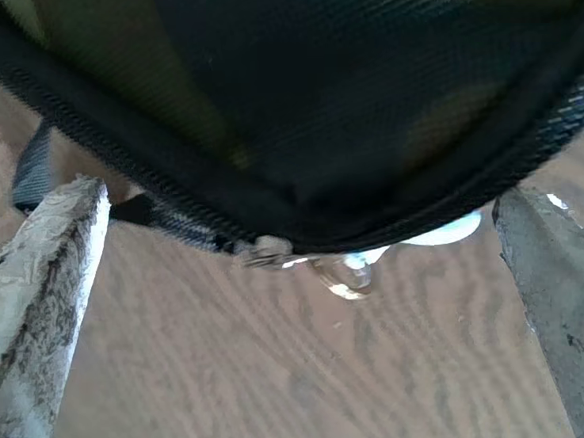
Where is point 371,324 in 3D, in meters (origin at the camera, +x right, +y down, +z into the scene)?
(0.041, 0.055, 0.267)

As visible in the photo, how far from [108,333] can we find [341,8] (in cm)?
33.3

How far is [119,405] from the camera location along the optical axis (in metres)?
0.367

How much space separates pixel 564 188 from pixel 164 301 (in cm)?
23.3

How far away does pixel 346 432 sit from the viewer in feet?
0.936

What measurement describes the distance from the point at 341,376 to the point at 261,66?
0.750 ft

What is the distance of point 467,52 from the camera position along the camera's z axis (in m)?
0.071

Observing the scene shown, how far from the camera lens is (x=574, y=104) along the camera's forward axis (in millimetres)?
69

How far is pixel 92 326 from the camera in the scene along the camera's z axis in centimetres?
36.3

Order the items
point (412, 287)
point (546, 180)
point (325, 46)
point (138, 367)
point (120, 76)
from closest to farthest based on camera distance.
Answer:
1. point (325, 46)
2. point (120, 76)
3. point (546, 180)
4. point (412, 287)
5. point (138, 367)

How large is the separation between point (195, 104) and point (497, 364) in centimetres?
20.8

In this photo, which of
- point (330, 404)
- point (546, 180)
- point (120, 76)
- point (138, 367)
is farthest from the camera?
point (138, 367)

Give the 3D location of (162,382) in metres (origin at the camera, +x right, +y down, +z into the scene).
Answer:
(-0.088, 0.112, 0.342)

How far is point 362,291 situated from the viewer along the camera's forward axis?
26.6 cm

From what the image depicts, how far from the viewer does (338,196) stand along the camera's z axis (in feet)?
0.266

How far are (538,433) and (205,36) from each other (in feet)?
0.784

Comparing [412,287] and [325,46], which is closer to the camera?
[325,46]

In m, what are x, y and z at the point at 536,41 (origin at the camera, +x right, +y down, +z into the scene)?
(0.031, -0.023, 0.068)

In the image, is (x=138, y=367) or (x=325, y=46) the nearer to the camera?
(x=325, y=46)

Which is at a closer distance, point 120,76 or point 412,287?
point 120,76

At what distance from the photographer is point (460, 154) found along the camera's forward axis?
0.074m

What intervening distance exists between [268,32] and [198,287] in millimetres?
248

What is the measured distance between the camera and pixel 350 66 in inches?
3.02
